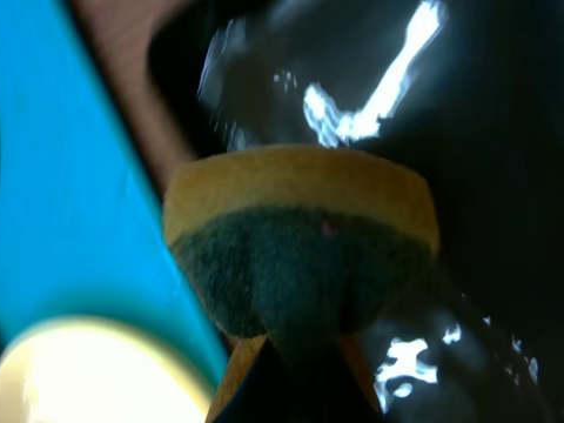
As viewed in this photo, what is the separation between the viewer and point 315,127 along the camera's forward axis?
0.184 metres

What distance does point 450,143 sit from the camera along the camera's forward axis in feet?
0.547

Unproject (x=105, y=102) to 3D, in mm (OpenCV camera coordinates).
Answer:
(-99, -61, 218)

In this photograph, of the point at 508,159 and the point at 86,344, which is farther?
the point at 86,344

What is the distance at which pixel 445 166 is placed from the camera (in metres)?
0.169

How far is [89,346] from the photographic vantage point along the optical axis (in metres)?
0.258

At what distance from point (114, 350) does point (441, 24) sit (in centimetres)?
26.2

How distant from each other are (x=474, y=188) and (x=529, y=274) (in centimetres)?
4.6

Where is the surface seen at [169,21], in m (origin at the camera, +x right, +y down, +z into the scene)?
(-0.058, -0.099, 0.199)

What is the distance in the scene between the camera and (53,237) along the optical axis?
253 mm

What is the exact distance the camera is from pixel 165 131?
213 mm

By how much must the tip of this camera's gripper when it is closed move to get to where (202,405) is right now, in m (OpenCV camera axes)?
(-0.052, 0.085, 0.140)

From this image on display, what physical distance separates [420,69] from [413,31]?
1.7 centimetres

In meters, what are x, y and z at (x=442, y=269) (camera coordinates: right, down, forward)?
(0.076, 0.028, 0.178)

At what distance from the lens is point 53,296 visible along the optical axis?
0.263 metres

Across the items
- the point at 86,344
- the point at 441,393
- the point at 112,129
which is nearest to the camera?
the point at 441,393

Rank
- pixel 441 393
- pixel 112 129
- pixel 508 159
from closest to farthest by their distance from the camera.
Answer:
pixel 508 159
pixel 441 393
pixel 112 129

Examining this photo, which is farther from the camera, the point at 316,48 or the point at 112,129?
the point at 112,129

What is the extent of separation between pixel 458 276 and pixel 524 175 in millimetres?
54

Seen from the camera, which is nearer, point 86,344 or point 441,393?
point 441,393

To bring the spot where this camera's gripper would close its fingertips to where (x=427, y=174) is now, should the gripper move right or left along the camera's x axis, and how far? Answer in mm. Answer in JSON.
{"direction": "right", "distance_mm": 63}

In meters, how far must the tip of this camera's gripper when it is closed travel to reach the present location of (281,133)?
0.120

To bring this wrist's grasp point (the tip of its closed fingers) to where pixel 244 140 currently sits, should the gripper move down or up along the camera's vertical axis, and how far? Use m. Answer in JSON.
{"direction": "up", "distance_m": 0.071}

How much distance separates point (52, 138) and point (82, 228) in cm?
5.8

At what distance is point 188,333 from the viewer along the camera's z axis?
0.766 ft

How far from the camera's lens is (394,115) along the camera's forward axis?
0.172 meters

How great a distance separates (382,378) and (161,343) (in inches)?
5.34
